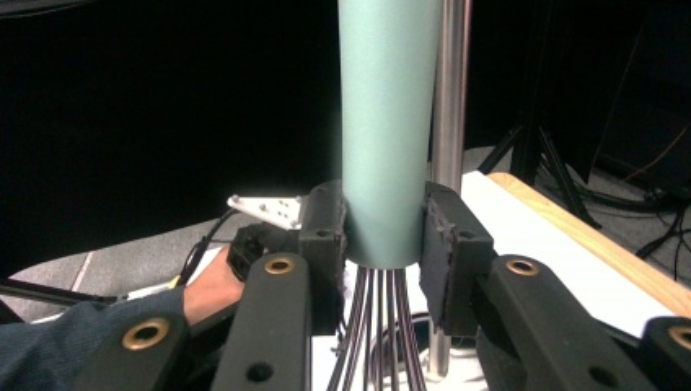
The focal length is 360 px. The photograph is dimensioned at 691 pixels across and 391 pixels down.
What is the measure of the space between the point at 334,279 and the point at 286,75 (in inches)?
45.43

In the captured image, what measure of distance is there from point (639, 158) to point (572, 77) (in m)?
0.434

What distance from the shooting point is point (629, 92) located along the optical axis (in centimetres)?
131.5

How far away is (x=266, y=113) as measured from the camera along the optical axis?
3.908 feet

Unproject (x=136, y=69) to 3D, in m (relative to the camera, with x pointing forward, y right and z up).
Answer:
(1.005, -0.597, 0.360)

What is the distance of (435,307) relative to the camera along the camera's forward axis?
8.4 cm

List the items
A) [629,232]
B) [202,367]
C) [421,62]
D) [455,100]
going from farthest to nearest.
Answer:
[629,232] → [455,100] → [421,62] → [202,367]

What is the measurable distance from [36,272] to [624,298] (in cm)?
200.0

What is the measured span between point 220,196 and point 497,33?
1168 mm

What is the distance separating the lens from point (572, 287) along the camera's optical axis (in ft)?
1.318

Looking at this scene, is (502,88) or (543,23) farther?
(502,88)

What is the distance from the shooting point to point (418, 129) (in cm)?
8.9

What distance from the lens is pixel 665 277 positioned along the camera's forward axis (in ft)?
1.366

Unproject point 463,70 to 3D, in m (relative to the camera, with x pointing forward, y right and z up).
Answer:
(0.182, 0.061, 0.064)

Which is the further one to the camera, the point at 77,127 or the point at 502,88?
the point at 502,88

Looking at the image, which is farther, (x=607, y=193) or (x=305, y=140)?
(x=607, y=193)

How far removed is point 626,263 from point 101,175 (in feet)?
4.405

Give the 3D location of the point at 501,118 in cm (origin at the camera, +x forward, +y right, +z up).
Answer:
(147.4, 65.2, 32.1)

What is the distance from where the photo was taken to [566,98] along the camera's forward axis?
4.357 ft

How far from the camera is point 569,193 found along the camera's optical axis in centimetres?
134.7

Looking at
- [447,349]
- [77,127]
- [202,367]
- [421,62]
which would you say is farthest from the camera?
[77,127]

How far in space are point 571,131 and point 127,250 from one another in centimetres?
191.5

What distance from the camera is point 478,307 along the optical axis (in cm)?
7.4
